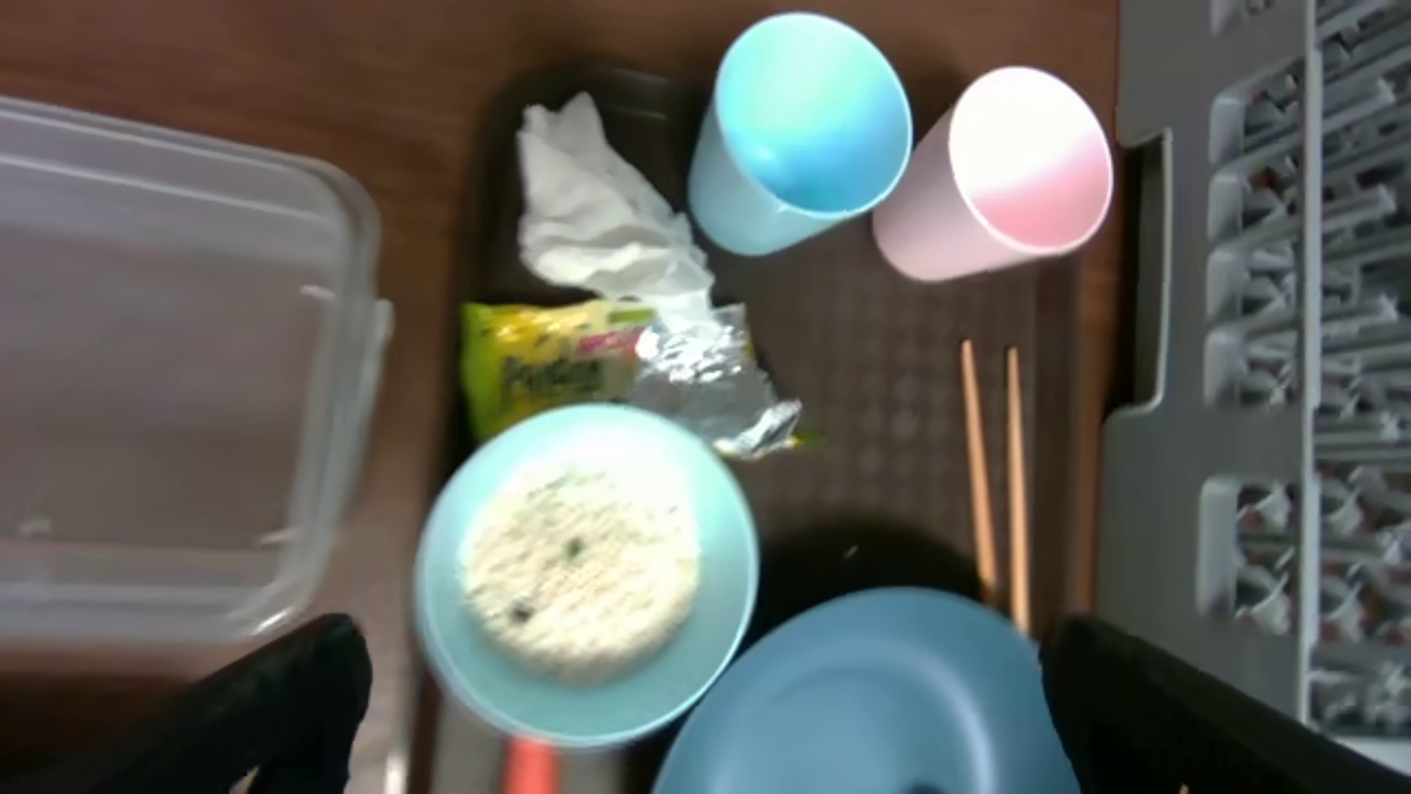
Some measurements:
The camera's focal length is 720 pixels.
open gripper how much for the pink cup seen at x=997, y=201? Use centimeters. 7.3
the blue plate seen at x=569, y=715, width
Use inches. 4.7
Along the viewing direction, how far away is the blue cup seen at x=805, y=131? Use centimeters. 30.9
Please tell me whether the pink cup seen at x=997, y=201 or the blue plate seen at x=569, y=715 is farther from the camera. pink cup
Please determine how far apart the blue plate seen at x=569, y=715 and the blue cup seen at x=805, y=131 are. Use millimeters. 253
